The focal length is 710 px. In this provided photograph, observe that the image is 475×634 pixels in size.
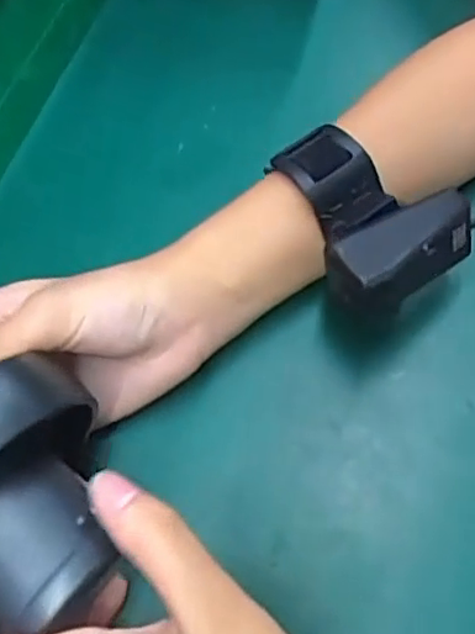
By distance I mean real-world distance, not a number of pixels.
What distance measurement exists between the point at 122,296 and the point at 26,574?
0.098 meters

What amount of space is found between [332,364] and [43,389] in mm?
130

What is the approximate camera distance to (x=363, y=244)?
28.7 cm

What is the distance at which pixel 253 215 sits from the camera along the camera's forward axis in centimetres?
30.8

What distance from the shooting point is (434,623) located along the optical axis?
294 mm

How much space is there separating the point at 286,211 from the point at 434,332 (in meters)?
0.091

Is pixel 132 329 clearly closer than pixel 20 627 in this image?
No

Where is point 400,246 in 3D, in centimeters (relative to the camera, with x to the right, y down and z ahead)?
(6.7, -2.9, 28.7)

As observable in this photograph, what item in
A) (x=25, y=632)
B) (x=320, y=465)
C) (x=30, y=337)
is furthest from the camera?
(x=320, y=465)

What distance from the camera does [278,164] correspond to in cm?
31.1

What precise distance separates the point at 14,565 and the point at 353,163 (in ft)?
0.643

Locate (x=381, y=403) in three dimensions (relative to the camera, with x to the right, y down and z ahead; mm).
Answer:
(64, 37, 321)

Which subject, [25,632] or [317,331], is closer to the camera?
[25,632]

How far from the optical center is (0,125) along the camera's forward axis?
1.714 feet

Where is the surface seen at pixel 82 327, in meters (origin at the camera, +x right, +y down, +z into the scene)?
(-0.057, 0.003, 0.269)

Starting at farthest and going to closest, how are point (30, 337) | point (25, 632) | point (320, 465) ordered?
point (320, 465) → point (30, 337) → point (25, 632)

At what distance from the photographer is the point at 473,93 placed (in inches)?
12.89

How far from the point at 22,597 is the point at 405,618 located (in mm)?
148

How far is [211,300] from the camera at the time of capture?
0.976 feet

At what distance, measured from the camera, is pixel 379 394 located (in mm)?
322

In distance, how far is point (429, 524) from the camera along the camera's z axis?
11.95 inches

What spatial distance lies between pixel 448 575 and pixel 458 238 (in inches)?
5.33
